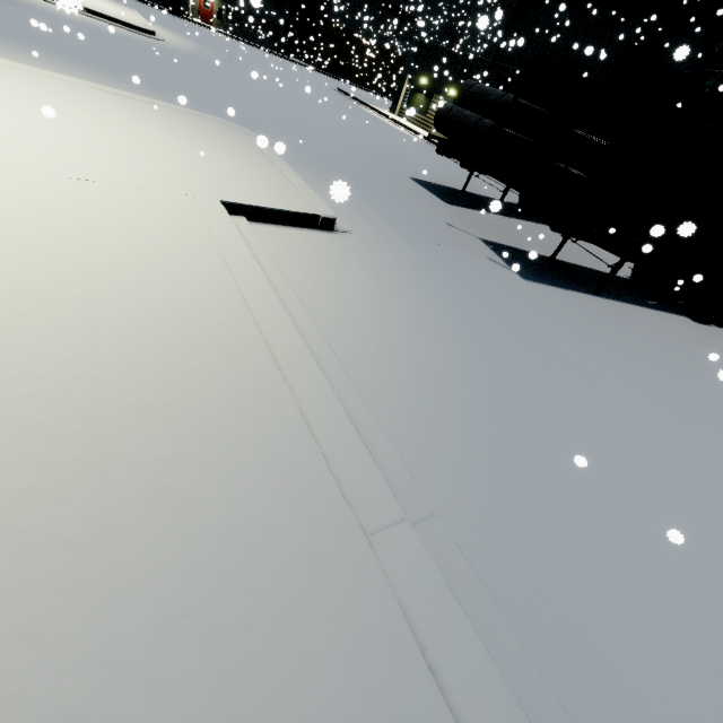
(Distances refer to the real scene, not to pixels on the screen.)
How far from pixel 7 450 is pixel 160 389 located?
2.66 ft

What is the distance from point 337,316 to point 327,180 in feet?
19.8

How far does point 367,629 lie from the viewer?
71.5 inches

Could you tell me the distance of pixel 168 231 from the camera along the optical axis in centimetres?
409

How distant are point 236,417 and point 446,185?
14293 mm

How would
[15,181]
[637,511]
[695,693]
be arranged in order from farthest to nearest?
[15,181] > [637,511] > [695,693]

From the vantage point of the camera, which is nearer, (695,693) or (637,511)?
(695,693)

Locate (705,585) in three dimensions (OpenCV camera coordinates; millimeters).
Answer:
(2985, 1946, 3137)

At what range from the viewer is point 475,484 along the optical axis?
123 inches

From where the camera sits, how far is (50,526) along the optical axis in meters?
1.71

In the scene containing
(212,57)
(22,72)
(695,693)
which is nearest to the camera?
(695,693)

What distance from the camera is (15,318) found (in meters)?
2.53

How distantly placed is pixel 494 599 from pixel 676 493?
3022 millimetres

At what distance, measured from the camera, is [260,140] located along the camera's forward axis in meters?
5.43

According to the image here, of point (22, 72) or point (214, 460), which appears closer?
point (214, 460)

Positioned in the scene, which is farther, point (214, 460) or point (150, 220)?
point (150, 220)

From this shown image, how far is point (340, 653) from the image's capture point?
171cm

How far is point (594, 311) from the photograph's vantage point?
811cm

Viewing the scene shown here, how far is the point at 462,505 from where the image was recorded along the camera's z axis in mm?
2922

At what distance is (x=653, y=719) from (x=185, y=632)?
2.80m

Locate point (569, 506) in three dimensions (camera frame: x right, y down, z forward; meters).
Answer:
(1.90, 1.32, 3.29)

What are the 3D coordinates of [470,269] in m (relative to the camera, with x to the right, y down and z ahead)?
(2.24, -1.90, 7.44)

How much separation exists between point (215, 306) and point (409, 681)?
9.98 ft
